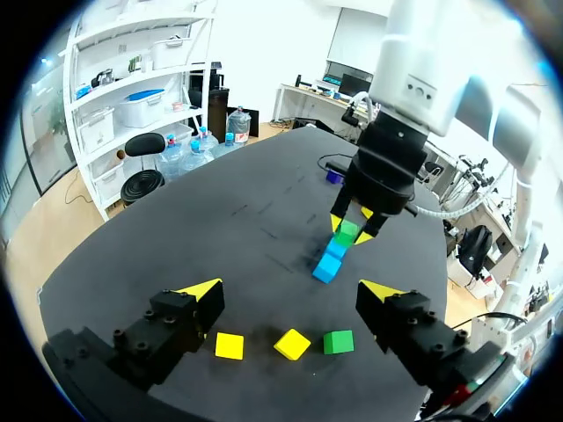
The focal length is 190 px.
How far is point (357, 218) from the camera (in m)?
0.402
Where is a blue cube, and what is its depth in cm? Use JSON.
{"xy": [327, 268], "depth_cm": 26.2}
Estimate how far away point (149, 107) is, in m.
0.844
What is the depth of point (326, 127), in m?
2.669
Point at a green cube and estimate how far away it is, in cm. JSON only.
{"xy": [339, 342], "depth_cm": 18.5}
